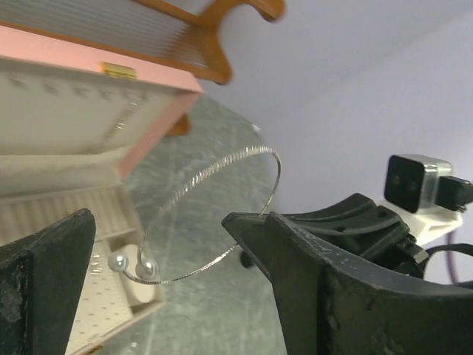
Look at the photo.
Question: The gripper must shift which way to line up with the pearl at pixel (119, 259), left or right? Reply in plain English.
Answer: To center on the pearl at pixel (119, 259), the arm must translate left.

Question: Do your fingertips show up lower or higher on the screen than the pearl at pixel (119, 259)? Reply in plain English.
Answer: In the shot, the fingertips appear higher than the pearl at pixel (119, 259).

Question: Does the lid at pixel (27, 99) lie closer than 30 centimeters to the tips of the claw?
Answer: Yes.

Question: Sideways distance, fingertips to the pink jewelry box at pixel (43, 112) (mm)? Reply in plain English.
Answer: In the left-right direction, the pink jewelry box at pixel (43, 112) is displaced from the claw by 120 millimeters left.

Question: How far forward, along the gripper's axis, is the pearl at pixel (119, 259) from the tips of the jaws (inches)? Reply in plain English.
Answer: Looking down the gripper's axis, the fingertips are behind the pearl at pixel (119, 259) by 3.3 inches.

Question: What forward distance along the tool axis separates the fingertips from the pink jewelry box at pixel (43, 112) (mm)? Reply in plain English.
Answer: The approach depth from the fingertips to the pink jewelry box at pixel (43, 112) is about 131 millimeters.

